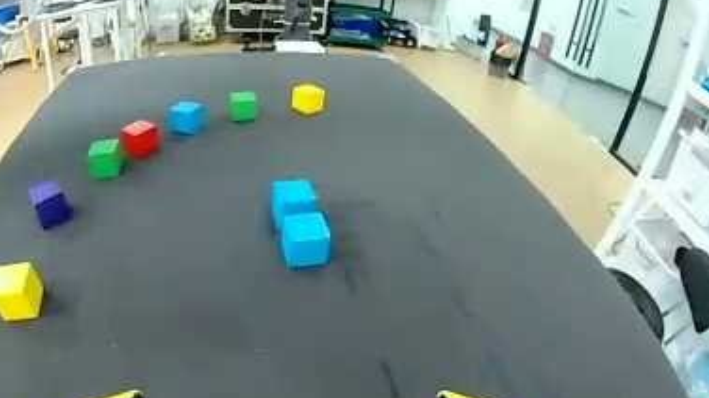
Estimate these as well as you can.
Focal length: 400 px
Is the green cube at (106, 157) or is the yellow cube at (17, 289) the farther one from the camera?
Of the green cube at (106, 157) and the yellow cube at (17, 289), the camera is farther from the green cube.
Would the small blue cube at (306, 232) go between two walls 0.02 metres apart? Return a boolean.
false
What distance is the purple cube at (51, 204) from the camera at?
The range from the camera to the purple cube at (51, 204) is 0.301 metres.
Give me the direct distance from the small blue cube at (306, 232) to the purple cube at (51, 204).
The actual distance between the small blue cube at (306, 232) and the purple cube at (51, 204) is close to 0.228 metres.
